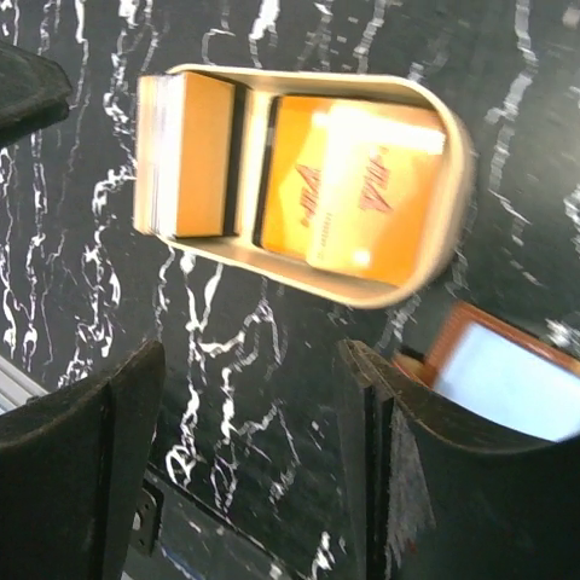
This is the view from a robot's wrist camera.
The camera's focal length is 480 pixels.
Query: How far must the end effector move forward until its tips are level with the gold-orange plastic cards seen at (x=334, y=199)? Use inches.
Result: ~4.4 inches
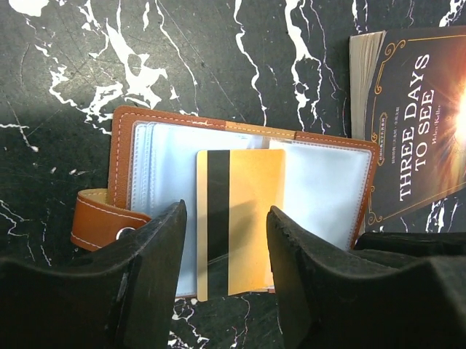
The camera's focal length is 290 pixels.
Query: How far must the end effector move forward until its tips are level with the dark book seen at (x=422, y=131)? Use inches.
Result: ~3.7 inches
